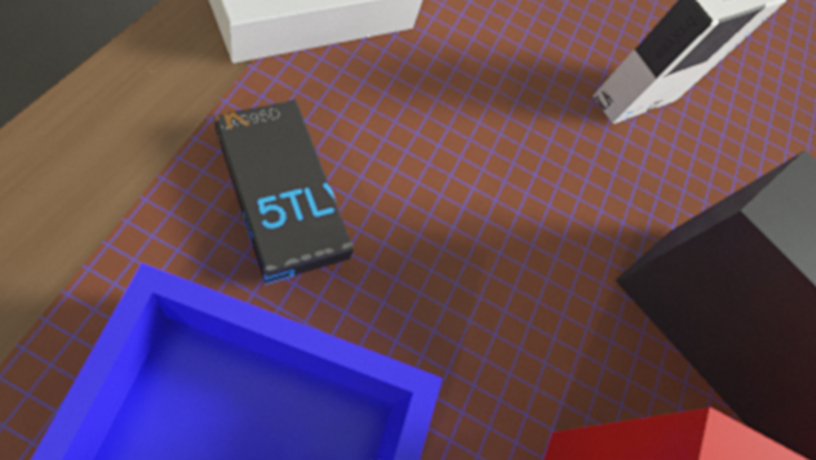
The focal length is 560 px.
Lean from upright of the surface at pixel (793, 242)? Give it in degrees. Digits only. 90
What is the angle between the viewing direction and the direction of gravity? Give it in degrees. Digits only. 28
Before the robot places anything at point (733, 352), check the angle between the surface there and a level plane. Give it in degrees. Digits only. 90
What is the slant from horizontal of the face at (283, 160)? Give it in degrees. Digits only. 0
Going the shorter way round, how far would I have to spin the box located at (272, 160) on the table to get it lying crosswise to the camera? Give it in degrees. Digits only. 67
